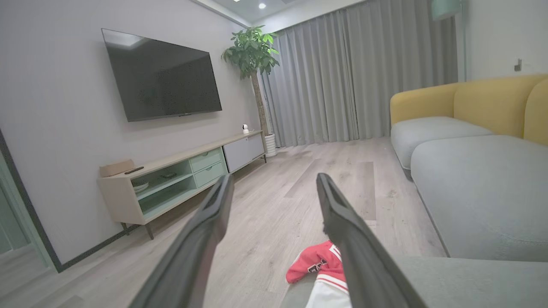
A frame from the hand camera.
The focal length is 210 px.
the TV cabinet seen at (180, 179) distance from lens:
6 feet
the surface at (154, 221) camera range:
6 feet
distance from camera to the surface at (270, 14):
12 feet
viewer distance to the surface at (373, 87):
11 feet
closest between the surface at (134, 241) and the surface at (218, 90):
the surface at (134, 241)
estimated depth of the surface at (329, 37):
11 feet
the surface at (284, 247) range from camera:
4 feet
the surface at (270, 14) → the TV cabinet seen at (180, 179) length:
11 feet
